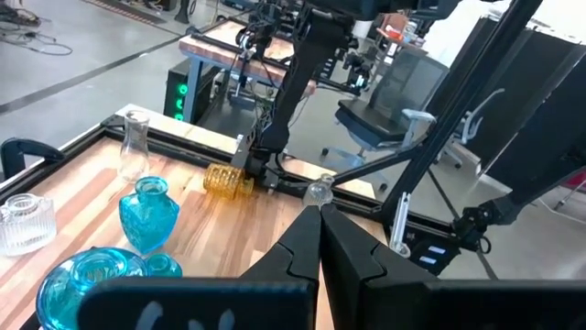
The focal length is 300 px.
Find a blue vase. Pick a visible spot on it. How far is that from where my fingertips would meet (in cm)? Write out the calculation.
Where the fingertips would meet: at (322, 219), depth ~ 11.0 cm
Blue vase: at (149, 210), depth ~ 44.8 cm
Ahead = object depth - fingertip depth = 44.8 - 11.0 = 33.8 cm
Right of the fingertips ~ -23.0 cm
Down from the fingertips ~ 4.6 cm
Total distance = sqrt(ahead**2 + right**2 + down**2) = sqrt(33.8**2 + (-23.0)**2 + 4.6**2) = 41.1 cm
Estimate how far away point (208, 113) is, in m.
2.63
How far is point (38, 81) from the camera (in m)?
2.37
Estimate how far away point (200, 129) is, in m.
0.88
